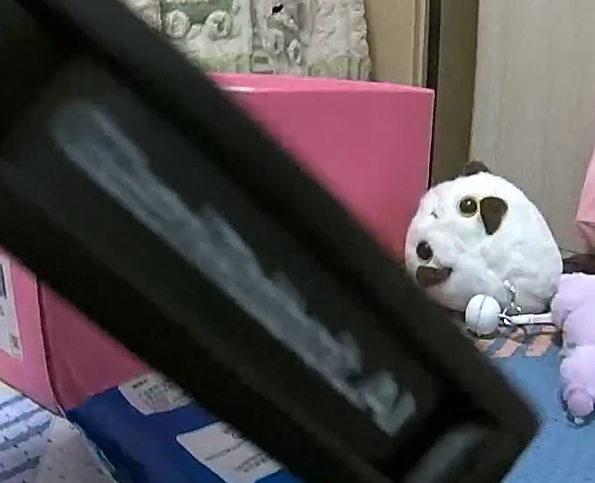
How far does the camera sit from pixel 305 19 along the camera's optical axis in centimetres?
116.1

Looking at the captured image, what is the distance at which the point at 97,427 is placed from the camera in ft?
0.600

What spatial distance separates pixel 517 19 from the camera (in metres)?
0.983

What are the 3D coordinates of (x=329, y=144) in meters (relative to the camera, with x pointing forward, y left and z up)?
(0.300, -0.015, 0.046)

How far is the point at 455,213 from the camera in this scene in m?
0.304

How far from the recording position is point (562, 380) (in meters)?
0.229

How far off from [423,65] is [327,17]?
21.9 centimetres

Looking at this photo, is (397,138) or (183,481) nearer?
(183,481)

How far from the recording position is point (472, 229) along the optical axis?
29.9cm

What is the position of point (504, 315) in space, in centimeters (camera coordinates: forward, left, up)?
(29.4, -9.9, -3.3)

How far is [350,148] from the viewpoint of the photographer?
0.315m

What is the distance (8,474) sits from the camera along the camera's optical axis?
0.173 meters

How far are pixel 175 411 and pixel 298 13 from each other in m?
1.084

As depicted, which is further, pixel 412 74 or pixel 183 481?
pixel 412 74

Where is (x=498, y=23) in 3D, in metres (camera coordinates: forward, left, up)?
(1.006, -0.337, 0.381)

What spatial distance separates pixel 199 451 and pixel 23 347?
83mm

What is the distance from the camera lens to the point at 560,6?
3.064ft

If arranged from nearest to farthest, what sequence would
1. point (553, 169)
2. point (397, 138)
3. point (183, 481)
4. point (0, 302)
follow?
1. point (183, 481)
2. point (0, 302)
3. point (397, 138)
4. point (553, 169)

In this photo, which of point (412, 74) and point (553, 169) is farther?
point (412, 74)

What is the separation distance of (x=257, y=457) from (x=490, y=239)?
178 mm

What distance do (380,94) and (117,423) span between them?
22.4cm

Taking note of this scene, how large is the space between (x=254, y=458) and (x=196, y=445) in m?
0.017

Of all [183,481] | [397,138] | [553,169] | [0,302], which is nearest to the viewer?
[183,481]
